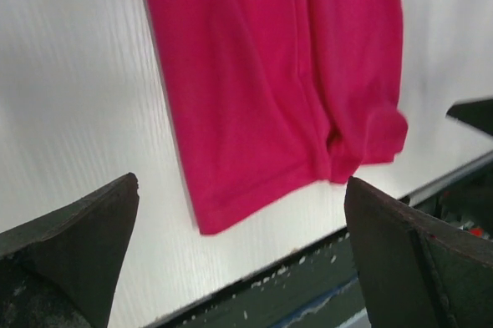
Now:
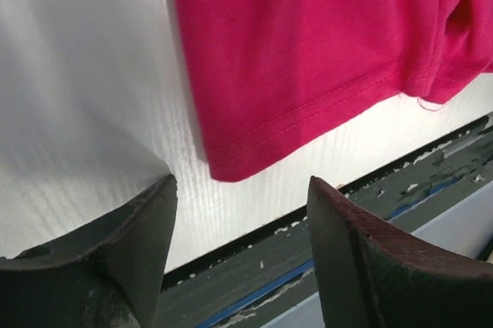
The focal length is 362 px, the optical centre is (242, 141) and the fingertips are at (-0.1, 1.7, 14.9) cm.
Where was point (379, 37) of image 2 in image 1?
[289, 149]
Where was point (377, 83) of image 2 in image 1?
[297, 173]
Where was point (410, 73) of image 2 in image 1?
[315, 167]
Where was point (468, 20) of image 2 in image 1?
[340, 138]
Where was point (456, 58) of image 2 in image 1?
[344, 157]
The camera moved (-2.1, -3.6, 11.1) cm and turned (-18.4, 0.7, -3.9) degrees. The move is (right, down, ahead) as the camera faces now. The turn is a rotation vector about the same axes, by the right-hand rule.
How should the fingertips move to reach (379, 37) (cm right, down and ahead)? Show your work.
Match in image 1: (289, 149)
Lens distortion: small
Without the rotation = (289, 149) rotated by (18.4, -0.7, 3.9) degrees = (290, 33)
Shift in x = 290 - 379 = -89 px
Pixels from centre = 290 - 242 = 48 px
Depth = (focal length * move right - pixels from centre * move ahead) / shift = (362 * (-2.1) - 48 * 11.1) / (-89) = (-760.2 - 532.8) / (-89) = -1293 / (-89) = 14.5 cm
Right of the camera = (x - centre x) * depth / focal length = (379 - 242) * 14.5 / 362 = 5.5 cm
Down from the camera = (y - centre y) * depth / focal length = (37 - 141) * 14.5 / 362 = -4.2 cm
Offset = (right, down, depth) - fingertips = (5.5, -4.2, 14.5) - (-0.1, 1.7, 14.9) = (5.6, -5.9, -0.4) cm
Would the fingertips close on that exact spot? no
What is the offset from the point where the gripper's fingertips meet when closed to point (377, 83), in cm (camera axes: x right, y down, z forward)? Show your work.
Match in image 1: (297, 173)
Lens distortion: small
Without the rotation = (297, 173) rotated by (18.4, -0.7, 3.9) degrees = (295, 59)
Shift in x = 295 - 377 = -82 px
Pixels from centre = 295 - 242 = 53 px
Depth = (focal length * move right - pixels from centre * move ahead) / shift = (362 * (-2.1) - 53 * 11.1) / (-82) = (-760.2 - 588.3) / (-82) = -1348.5 / (-82) = 16.4 cm
Right of the camera = (x - centre x) * depth / focal length = (377 - 242) * 16.4 / 362 = 6.1 cm
Down from the camera = (y - centre y) * depth / focal length = (83 - 141) * 16.4 / 362 = -2.6 cm
Offset = (right, down, depth) - fingertips = (6.1, -2.6, 16.4) - (-0.1, 1.7, 14.9) = (6.2, -4.3, 1.5) cm
Would the fingertips close on that exact spot? no
